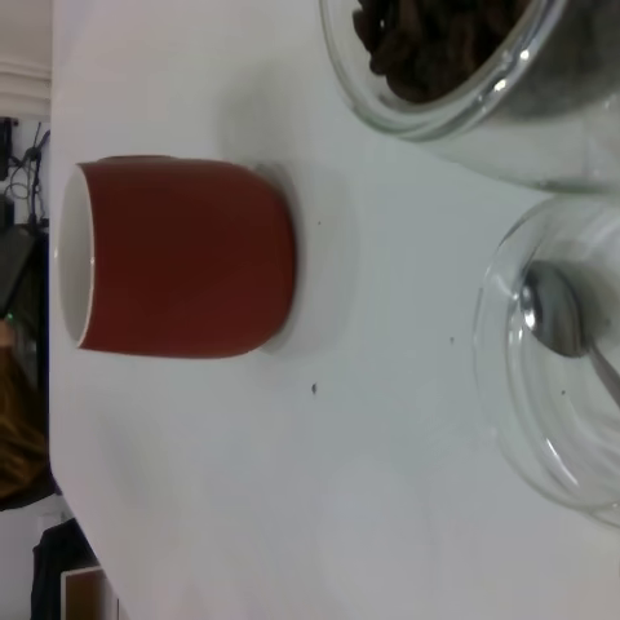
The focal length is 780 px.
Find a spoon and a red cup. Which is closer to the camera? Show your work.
Spoon: at (556, 315), depth ≈ 20.7 cm
Red cup: at (176, 248), depth ≈ 32.5 cm
Compare the depths: 20.7 < 32.5
Answer: spoon
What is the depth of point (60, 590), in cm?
298.4
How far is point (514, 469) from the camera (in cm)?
23.7
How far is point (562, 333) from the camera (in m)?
0.20
